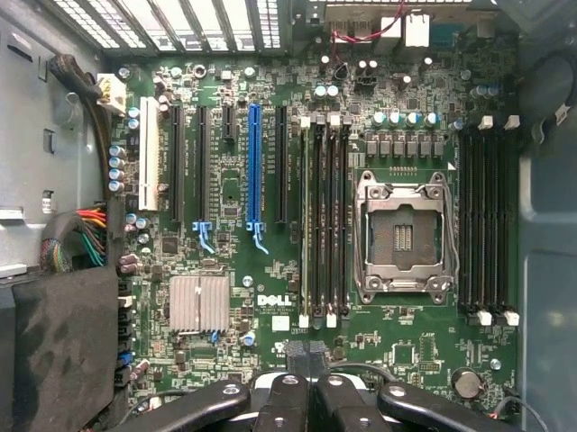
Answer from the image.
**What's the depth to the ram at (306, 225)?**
Approximately 10.7 inches.

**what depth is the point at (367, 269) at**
It's roughly 10.7 inches from the lens.

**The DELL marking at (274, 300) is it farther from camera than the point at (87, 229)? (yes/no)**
yes

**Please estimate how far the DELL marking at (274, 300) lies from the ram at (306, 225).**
That's roughly 2.5 inches.

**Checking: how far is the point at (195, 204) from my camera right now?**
Close to 11.0 inches.

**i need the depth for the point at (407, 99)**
Its depth is about 11.0 inches.

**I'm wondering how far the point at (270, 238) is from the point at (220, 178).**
It's about 2.4 inches.

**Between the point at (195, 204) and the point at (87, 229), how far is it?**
roughly 3.0 inches

